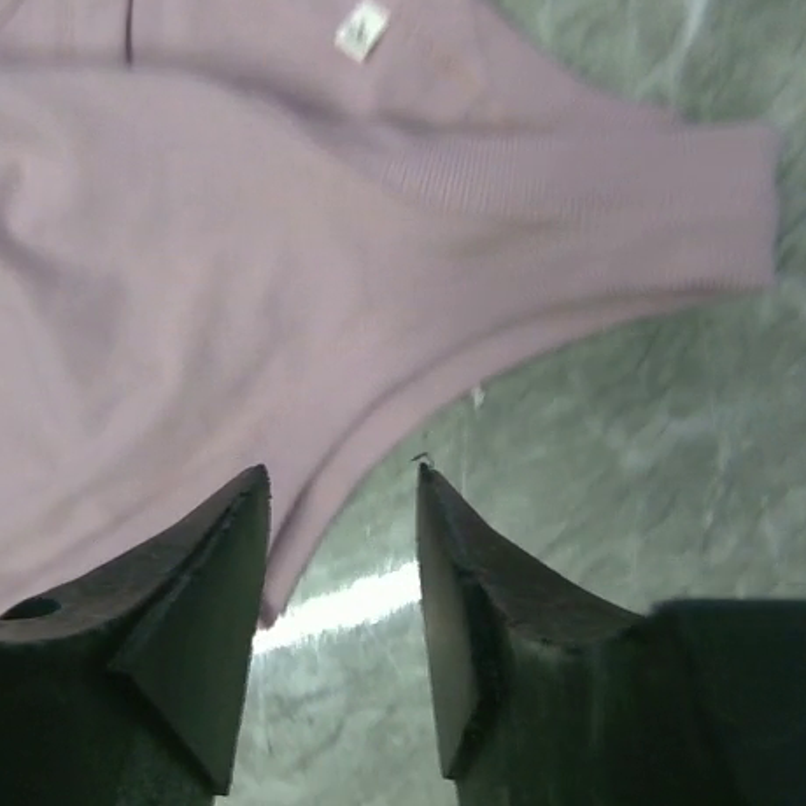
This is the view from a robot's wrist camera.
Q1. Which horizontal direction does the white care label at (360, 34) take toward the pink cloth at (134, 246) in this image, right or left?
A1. left

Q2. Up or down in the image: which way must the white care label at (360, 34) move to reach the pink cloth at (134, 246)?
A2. down

